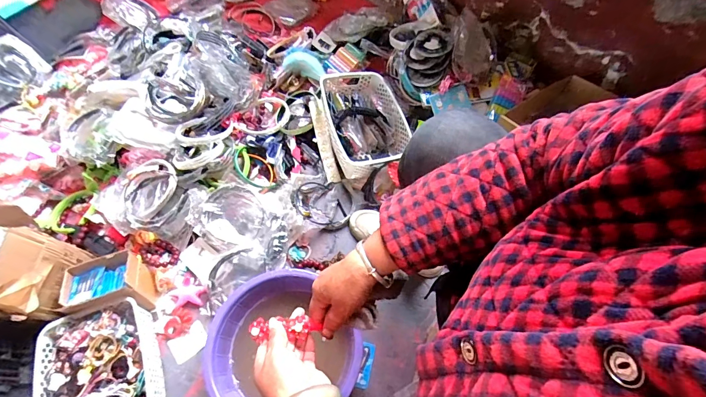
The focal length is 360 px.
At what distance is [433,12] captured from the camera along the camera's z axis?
1.080 m

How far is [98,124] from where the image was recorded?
902 mm

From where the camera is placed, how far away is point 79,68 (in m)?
1.120

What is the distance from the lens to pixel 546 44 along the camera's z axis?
1002 millimetres

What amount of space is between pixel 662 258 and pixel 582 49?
3.322ft

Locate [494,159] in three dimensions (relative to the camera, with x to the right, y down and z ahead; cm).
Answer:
(14.4, -4.0, 36.3)

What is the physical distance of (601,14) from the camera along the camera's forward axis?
34.50 inches

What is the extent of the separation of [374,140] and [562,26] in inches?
22.95

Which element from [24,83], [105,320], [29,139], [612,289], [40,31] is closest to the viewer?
[612,289]

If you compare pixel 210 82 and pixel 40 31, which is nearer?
pixel 210 82

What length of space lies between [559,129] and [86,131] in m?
1.035

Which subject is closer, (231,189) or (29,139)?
(231,189)

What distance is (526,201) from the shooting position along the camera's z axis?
349mm

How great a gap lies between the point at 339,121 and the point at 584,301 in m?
0.816

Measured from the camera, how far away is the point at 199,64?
96.4cm

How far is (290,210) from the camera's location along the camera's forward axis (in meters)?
0.852

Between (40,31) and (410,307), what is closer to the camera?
(410,307)

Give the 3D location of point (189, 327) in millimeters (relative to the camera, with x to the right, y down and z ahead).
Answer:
(-364, 287, 797)

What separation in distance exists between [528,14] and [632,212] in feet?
3.241

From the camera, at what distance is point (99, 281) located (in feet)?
2.478

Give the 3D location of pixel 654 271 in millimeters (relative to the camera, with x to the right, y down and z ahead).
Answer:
(143, 35, 169)

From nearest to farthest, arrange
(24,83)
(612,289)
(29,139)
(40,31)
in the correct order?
(612,289) → (29,139) → (24,83) → (40,31)

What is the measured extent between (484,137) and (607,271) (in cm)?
27.4
